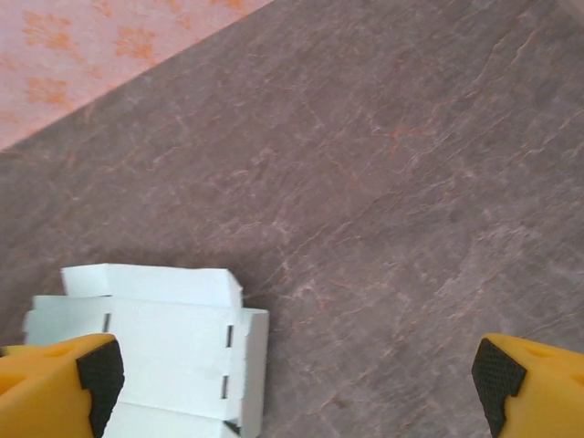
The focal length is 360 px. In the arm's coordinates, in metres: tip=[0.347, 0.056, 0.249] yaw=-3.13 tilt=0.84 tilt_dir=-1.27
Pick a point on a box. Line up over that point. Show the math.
Box: at (155, 351)
Spot straight below the gripper: (380, 345)
Gap right in the picture ~ -0.218 m
Gap up in the picture ~ -0.007 m
Picture right, in the arm's axes = (cos(yaw), sin(yaw)) = (cos(-3.13), sin(-3.13)) = (-1.000, -0.012)
Picture up, in the arm's axes = (-sin(yaw), cos(yaw)) = (0.012, -1.000)
Move = gap right * picture right + gap up * picture up = -0.218 * (-1.000, -0.012) + (-0.007) * (0.012, -1.000) = (0.218, 0.010) m
New position = tip + move = (0.347, 0.056) + (0.218, 0.010) = (0.565, 0.066) m
Distance to move = sqrt(0.218**2 + 0.010**2) = 0.218 m
Lined up already (within 0.02 m)? 0.218 >= 0.02, so no
